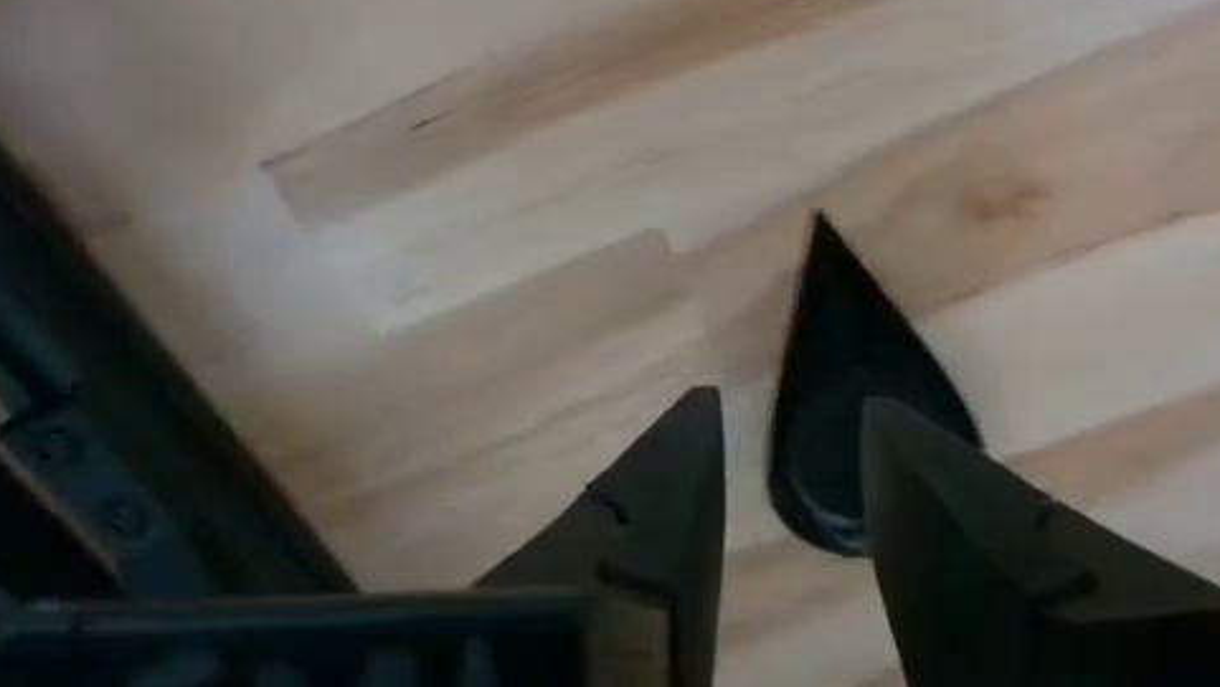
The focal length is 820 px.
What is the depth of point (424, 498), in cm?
21.0
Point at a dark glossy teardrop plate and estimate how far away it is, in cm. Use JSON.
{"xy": [858, 356], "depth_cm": 18.7}
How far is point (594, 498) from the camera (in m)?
0.07
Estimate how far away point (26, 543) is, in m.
0.19
